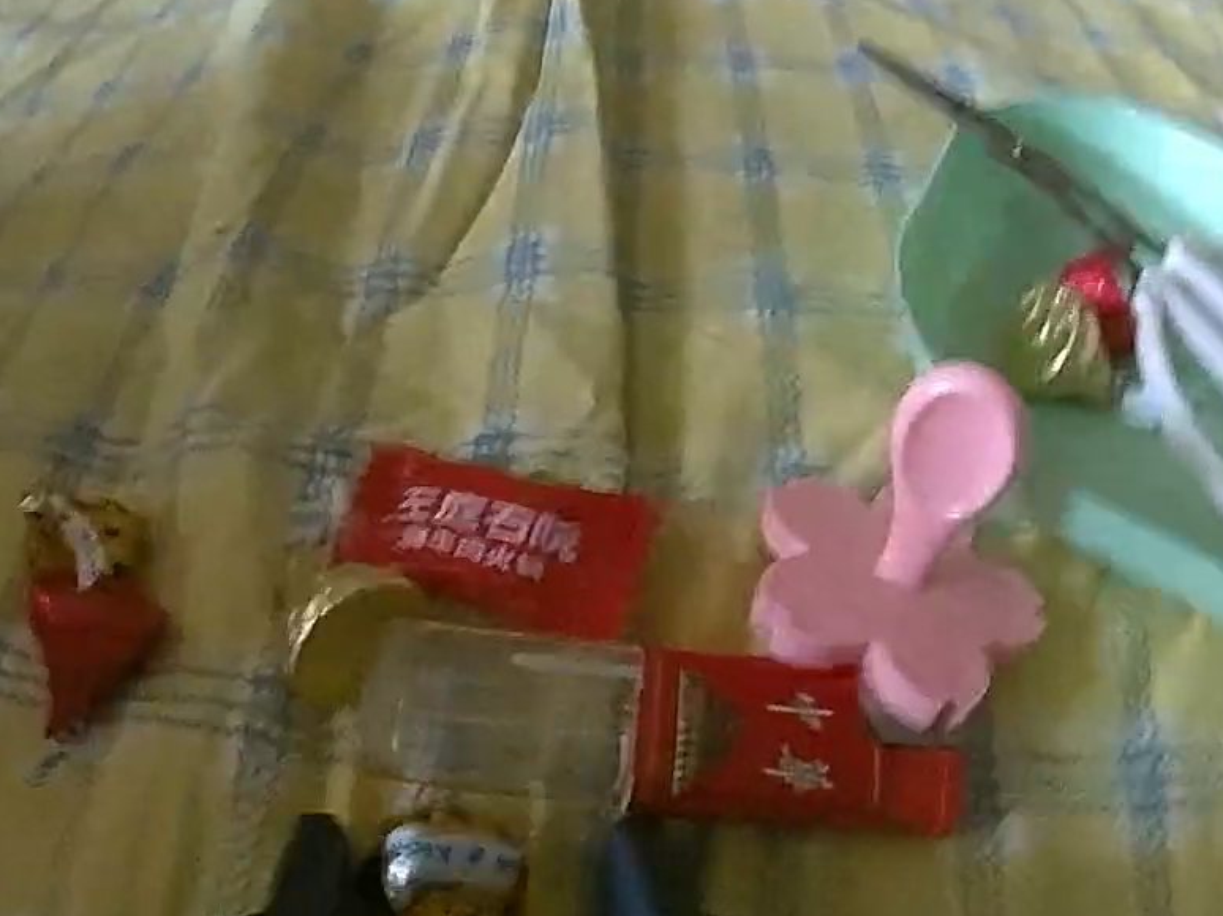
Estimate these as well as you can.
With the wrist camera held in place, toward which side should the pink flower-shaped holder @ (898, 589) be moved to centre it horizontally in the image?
left

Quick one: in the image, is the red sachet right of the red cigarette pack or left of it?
left

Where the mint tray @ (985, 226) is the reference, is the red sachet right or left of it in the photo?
left

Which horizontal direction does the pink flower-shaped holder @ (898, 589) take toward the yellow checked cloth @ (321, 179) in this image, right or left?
left

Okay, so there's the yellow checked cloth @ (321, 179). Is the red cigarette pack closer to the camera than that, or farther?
closer

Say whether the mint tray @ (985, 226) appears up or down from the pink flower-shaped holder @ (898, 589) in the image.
up

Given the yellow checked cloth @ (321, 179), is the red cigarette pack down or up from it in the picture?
down

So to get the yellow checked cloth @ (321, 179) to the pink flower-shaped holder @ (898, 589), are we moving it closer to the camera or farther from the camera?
closer

